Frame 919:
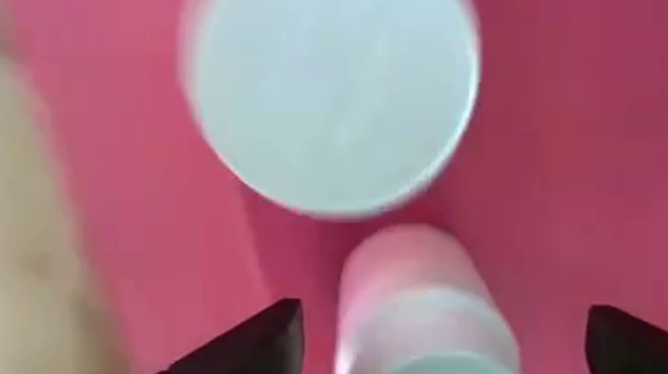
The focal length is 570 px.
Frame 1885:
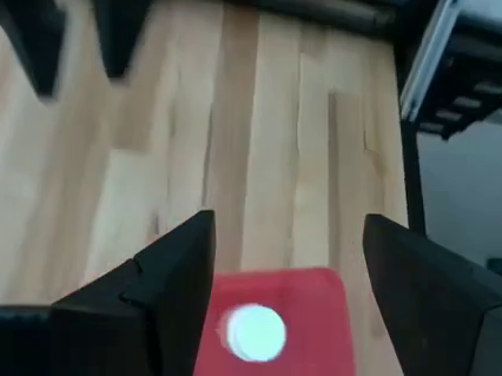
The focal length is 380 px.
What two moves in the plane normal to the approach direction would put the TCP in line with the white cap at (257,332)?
0.013 m left and 0.148 m down

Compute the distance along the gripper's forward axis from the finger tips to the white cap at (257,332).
0.118 m

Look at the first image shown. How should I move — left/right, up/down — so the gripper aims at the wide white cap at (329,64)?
0.021 m left and 0.050 m up

